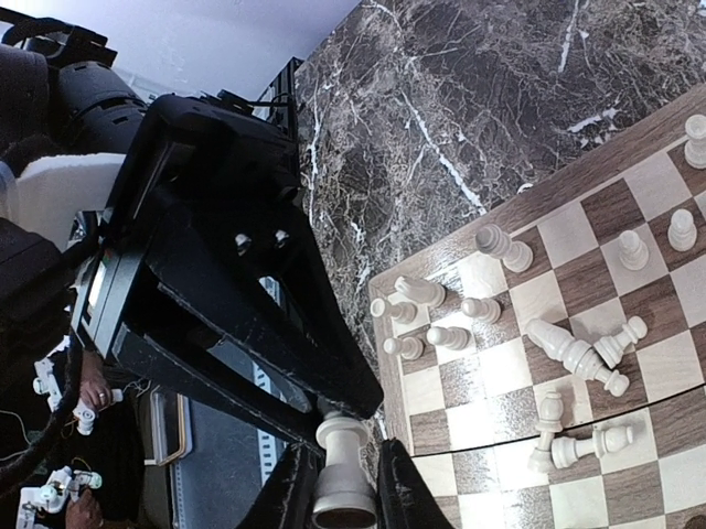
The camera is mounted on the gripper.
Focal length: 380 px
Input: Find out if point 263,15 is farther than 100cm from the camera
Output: No.
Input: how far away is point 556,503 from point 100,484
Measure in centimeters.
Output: 103.1cm.
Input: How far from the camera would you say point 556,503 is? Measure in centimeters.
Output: 15.3cm.
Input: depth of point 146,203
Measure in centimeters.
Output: 9.6cm.
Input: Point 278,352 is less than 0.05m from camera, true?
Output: No.
